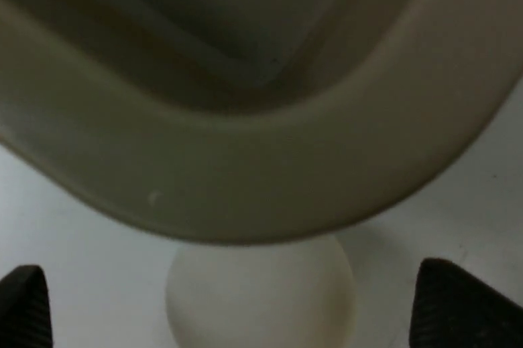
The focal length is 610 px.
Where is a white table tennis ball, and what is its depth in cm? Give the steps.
Pixel: (259, 300)
Endpoints: (167, 317), (353, 305)
Size in pixels = sqrt((353 - 167)^2 + (317 - 305)^2) = 186 px
True size: about 4.6 cm
Distance from the camera = focal length * true size / size in pixels = 610 * 4.6 / 186 = 15.1 cm
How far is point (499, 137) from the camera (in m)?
0.152
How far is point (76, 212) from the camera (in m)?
0.160
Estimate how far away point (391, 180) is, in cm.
6.5
